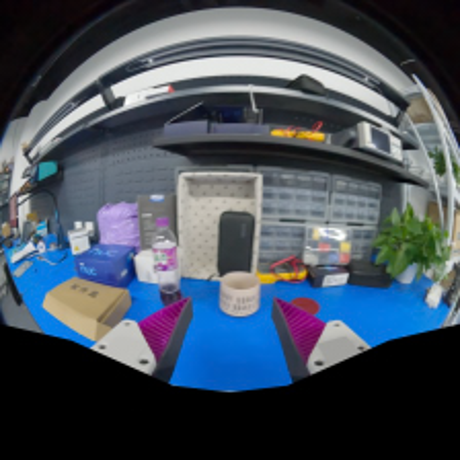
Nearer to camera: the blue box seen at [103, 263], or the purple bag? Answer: blue box
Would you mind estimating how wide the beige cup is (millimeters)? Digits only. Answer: 93
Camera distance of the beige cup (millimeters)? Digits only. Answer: 388
